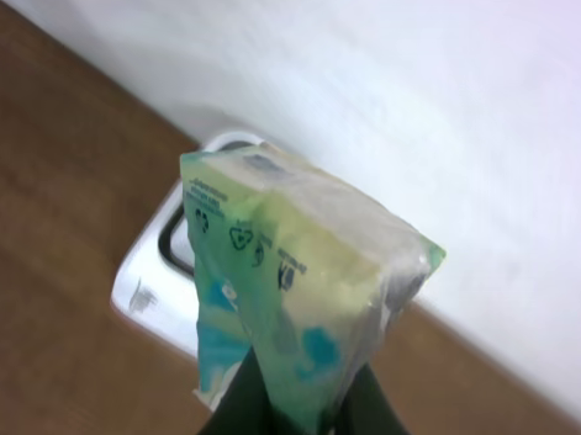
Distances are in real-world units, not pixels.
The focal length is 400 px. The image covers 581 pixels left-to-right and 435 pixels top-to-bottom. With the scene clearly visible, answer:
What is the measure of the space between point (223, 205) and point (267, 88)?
202 mm

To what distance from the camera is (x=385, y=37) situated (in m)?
0.206

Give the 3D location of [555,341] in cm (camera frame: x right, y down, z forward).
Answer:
(21.3, 10.0, 31.5)

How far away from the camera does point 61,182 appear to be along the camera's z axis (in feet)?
0.919

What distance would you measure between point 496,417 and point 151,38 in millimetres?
406

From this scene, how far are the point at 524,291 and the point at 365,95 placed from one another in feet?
0.617

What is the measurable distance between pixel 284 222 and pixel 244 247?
0.011 m

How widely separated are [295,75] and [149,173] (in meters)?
0.136

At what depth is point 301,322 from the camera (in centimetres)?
6.7

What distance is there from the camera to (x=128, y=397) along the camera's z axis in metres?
0.241

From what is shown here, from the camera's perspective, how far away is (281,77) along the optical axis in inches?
10.05

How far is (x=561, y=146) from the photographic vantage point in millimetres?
202

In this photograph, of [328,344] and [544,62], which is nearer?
[328,344]

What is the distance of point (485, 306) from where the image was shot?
1.062ft

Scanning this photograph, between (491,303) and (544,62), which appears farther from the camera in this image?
(491,303)

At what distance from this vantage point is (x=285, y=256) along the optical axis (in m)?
0.071

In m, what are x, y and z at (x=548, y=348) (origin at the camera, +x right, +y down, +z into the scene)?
(0.213, 0.108, 0.324)

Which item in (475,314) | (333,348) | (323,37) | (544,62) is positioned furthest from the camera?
(475,314)

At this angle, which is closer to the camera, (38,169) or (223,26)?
(223,26)

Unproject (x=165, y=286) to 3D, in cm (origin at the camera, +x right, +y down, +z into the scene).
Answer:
(-6.8, 3.8, 22.0)

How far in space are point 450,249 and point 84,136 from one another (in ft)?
0.941

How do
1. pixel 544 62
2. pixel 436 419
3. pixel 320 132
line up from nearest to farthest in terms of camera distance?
pixel 544 62 < pixel 320 132 < pixel 436 419

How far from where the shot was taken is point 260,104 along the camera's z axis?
0.281 metres
